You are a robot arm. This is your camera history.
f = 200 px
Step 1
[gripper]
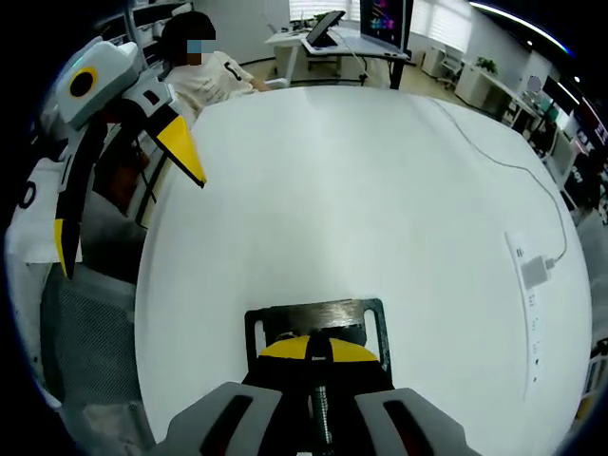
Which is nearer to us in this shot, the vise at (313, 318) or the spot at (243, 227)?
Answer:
The vise at (313, 318).
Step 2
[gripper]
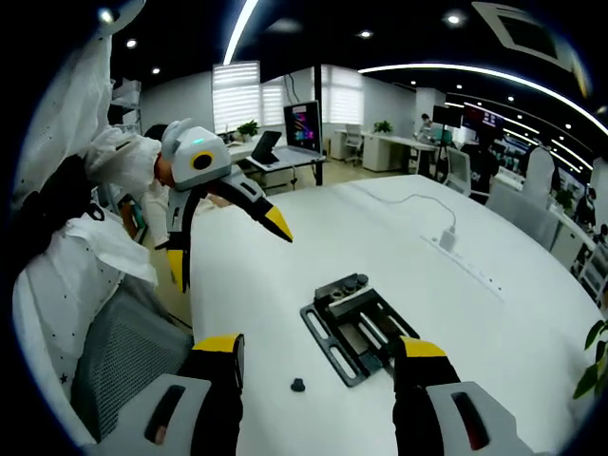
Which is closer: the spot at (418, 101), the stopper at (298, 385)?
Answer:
The stopper at (298, 385).
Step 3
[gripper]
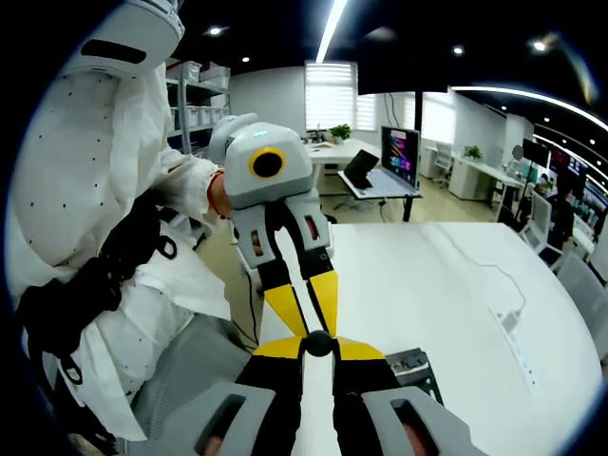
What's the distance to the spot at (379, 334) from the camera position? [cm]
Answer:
36.0 cm.
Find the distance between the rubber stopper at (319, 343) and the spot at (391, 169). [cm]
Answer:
91.7 cm.
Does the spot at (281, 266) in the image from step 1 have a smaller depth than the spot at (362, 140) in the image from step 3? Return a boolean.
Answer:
True
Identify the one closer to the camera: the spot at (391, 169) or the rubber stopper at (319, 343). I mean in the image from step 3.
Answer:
The rubber stopper at (319, 343).
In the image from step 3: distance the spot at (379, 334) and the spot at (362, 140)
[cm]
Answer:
454.1 cm.
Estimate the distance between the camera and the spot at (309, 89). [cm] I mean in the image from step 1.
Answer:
39.0 cm.
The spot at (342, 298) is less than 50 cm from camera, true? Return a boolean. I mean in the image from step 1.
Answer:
True
